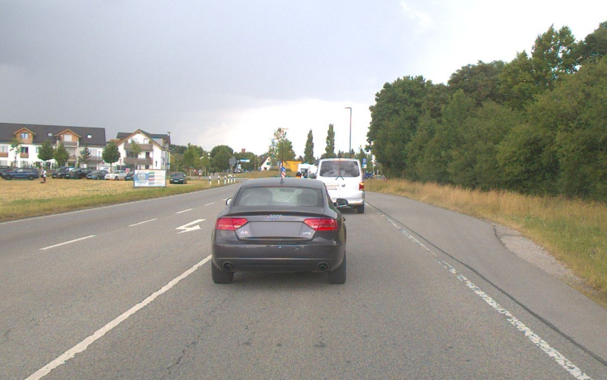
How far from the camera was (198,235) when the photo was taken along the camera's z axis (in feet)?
55.8

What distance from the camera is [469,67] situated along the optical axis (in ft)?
240

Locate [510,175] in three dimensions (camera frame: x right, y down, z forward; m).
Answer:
(12.02, -0.80, 39.57)

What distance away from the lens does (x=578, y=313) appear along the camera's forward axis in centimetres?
763

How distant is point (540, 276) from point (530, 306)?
8.54ft

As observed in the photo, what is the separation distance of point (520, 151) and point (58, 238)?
27.5 metres

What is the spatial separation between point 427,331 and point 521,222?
16.6 meters

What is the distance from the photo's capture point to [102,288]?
933cm

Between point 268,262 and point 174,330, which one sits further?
point 268,262

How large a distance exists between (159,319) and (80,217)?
58.4 feet

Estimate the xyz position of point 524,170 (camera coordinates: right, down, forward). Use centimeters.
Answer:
(1232, -103, 3790)

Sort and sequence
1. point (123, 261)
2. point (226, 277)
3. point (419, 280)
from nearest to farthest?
1. point (226, 277)
2. point (419, 280)
3. point (123, 261)

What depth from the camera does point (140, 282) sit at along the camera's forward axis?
9721mm

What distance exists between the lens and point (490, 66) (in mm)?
72216

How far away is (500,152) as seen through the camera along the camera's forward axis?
42.1 m

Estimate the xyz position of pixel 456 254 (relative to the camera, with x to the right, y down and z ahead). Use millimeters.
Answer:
(2902, 1171, 13018)

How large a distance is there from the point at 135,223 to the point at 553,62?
142 feet

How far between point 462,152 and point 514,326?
148 ft

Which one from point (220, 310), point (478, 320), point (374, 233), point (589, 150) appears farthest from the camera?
point (589, 150)

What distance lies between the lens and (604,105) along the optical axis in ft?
87.9

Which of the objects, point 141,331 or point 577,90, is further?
point 577,90

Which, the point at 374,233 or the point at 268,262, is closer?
the point at 268,262

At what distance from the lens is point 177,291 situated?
903cm
